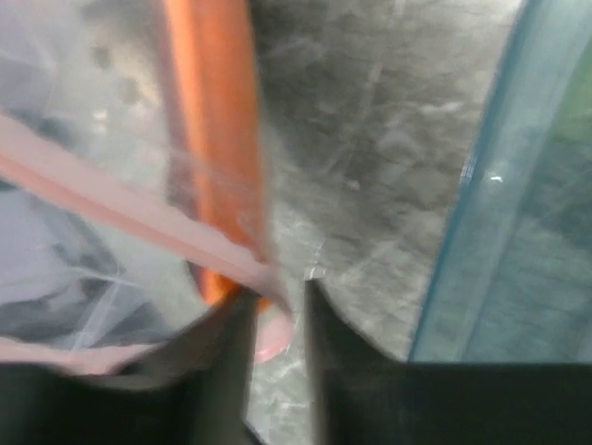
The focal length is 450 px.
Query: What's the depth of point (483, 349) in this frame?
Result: 20.4 cm
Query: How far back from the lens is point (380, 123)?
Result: 21.4 cm
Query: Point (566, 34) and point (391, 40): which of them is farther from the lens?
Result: Point (391, 40)
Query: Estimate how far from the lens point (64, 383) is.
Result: 3.3 cm
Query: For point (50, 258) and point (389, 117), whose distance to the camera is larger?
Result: Point (50, 258)
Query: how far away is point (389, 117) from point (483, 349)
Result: 11.6 cm
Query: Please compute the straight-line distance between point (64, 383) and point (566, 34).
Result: 17.9 cm
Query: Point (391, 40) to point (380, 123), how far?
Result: 3.7 cm
